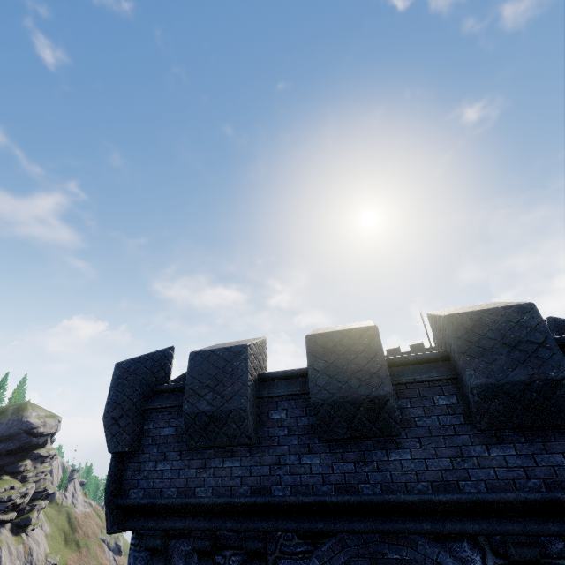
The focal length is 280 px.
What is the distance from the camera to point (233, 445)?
17.0 feet

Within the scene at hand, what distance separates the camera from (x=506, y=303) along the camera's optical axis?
16.9 ft

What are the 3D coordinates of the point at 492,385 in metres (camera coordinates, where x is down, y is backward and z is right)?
(1.56, -4.29, 3.18)

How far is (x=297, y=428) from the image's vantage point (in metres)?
5.24

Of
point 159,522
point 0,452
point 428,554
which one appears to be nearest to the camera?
point 428,554

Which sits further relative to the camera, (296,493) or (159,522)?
(159,522)

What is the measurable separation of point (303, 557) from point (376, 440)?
7.59 feet

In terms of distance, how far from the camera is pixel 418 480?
4406 mm

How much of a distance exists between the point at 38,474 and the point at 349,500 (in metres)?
95.1

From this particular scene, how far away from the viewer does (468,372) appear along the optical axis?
175 inches

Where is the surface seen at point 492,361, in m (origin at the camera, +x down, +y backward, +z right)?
(1.23, -4.41, 3.27)

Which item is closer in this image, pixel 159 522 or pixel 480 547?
pixel 480 547

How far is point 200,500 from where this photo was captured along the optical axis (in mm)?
5105

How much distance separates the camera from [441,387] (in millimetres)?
4879

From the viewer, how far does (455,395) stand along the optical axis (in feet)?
15.6

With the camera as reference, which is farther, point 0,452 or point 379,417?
point 0,452

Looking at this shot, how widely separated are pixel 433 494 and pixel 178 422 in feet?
15.7

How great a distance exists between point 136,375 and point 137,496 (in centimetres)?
232

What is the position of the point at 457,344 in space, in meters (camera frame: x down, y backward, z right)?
(1.03, -4.66, 2.89)

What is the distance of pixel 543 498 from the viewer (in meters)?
3.89

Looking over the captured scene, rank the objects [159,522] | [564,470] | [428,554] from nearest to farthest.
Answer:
[564,470], [428,554], [159,522]

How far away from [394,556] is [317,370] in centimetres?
372

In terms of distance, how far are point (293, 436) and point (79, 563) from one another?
11229 cm
